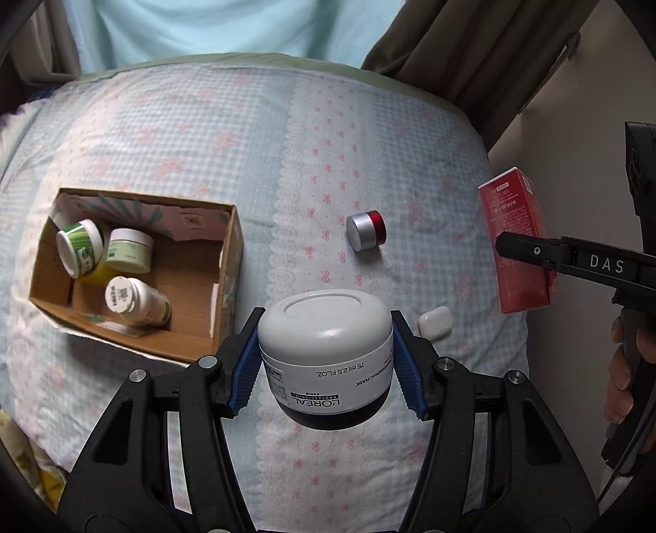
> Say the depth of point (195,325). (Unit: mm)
275 mm
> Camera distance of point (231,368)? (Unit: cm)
7.1 cm
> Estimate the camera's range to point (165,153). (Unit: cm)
33.9 cm
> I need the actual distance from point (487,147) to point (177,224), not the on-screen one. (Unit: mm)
854 mm
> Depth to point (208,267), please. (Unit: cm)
30.3 cm
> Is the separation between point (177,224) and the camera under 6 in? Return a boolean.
False
